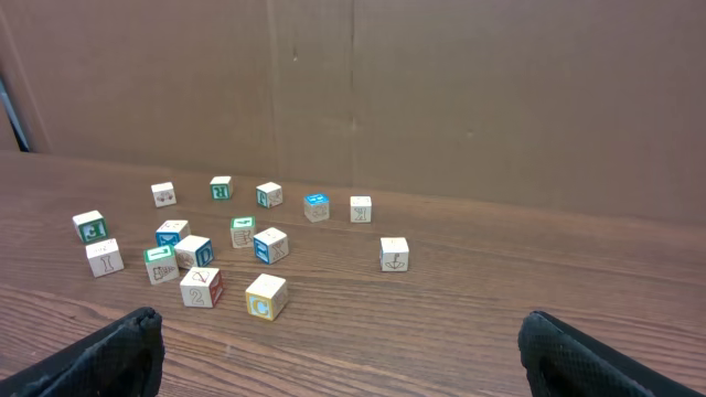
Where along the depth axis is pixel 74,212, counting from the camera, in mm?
The camera is 554 mm from pixel 74,212.
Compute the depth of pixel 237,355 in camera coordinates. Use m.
Approximately 0.310 m.
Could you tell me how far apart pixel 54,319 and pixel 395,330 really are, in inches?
Roughly 13.1 in.
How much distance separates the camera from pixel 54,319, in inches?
Looks like 13.7 in.
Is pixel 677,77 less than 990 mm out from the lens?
Yes
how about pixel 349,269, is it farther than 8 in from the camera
Yes
